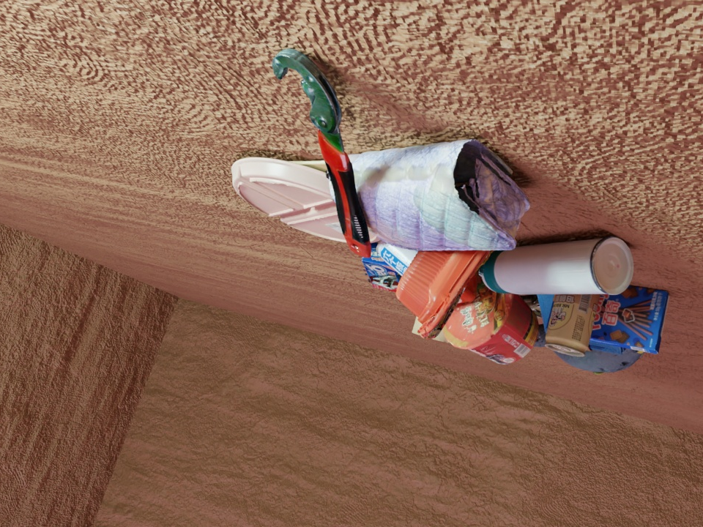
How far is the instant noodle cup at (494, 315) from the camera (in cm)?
109.7
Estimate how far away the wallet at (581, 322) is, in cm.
103.3
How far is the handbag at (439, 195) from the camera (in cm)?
70.2
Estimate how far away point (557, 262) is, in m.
0.818
